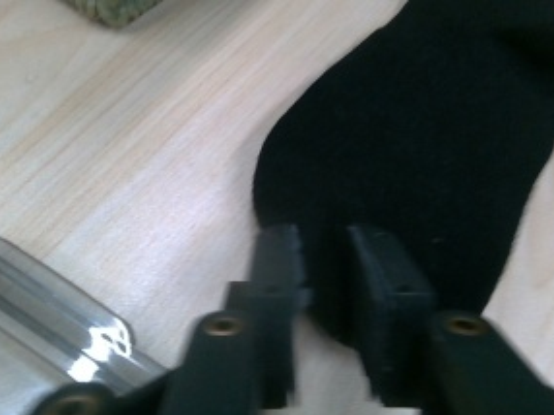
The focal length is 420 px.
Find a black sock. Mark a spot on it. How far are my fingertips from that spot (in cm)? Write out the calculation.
Where the fingertips would meet: at (317, 260), depth: about 11.4 cm
Black sock: at (407, 150), depth: about 12.4 cm
Ahead = object depth - fingertip depth = 12.4 - 11.4 = 1.0 cm
Right of the fingertips: about 2.8 cm
Down from the fingertips: about -3.2 cm
Straight-line distance = sqrt(ahead^2 + right^2 + down^2) = sqrt(1.0^2 + 2.8^2 + (-3.2)^2) = 4.4 cm
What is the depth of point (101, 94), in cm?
12.6
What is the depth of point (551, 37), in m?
0.170
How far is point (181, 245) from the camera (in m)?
0.112
